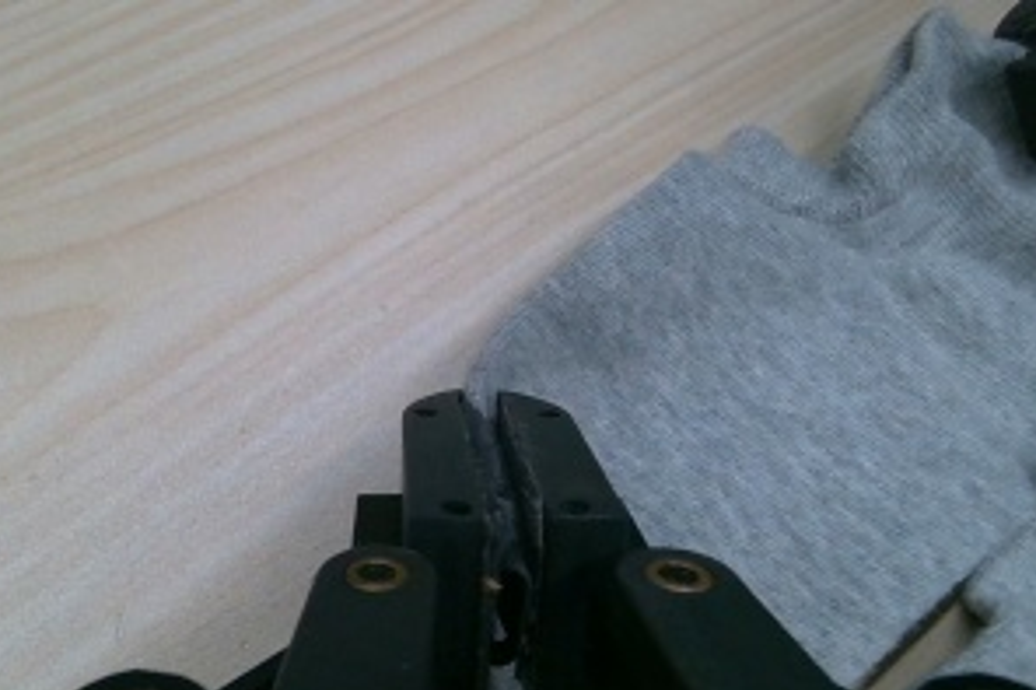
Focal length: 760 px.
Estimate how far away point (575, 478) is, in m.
0.081
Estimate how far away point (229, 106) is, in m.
0.152
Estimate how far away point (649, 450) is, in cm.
10.8
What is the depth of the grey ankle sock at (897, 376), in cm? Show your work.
True size ≈ 7.6 cm
Edge pixels: (682, 161), (1026, 505)
Apparent size = sqrt((1026 - 682)^2 + (505 - 161)^2) = 486 px
Distance = focal length * true size / apparent size = 760 * 7.6 / 486 = 11.9 cm
